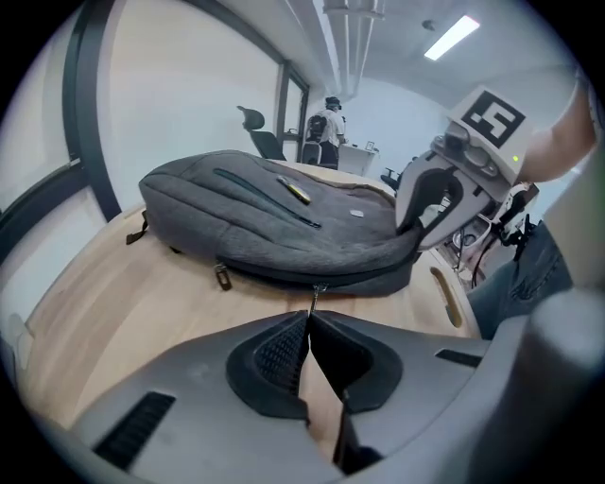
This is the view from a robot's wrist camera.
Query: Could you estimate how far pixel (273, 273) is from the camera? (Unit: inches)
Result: It's roughly 4.6 inches from the lens.
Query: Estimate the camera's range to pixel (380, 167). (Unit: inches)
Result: Approximately 96.6 inches.
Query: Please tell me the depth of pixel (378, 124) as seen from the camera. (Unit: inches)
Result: Estimated at 79.1 inches.
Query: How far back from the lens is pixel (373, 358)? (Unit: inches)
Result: It's about 1.8 inches away.
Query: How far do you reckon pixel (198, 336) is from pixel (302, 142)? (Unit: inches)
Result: I'd say 99.9 inches.
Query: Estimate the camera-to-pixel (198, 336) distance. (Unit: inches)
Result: Around 3.8 inches.
